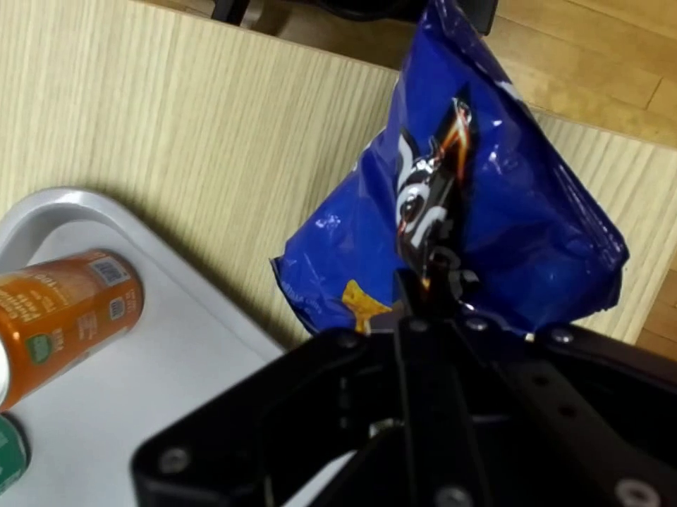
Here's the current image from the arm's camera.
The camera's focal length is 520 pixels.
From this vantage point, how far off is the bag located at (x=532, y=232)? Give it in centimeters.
14.5
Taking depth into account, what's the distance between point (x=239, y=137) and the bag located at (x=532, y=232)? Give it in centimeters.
19.0
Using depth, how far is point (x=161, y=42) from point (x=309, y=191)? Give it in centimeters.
11.6
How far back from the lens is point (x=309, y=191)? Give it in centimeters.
28.8
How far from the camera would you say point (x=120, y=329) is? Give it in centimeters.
28.9
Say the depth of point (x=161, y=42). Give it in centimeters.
28.4
